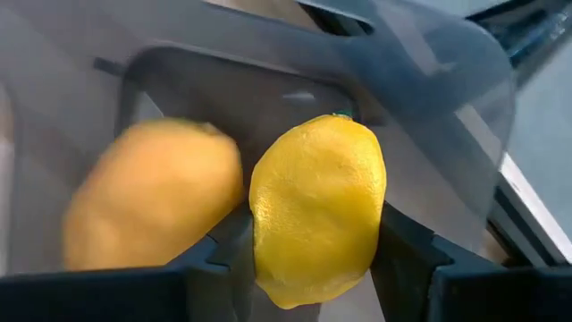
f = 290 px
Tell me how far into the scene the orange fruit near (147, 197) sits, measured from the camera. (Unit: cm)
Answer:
8.9
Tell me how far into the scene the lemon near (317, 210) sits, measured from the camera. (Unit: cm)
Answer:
8.6
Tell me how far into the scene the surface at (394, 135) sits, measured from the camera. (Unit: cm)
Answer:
16.7
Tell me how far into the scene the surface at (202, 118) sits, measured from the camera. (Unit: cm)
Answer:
14.4
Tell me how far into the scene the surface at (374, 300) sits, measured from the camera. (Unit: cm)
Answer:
18.2
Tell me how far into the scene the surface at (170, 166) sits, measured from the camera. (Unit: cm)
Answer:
9.0
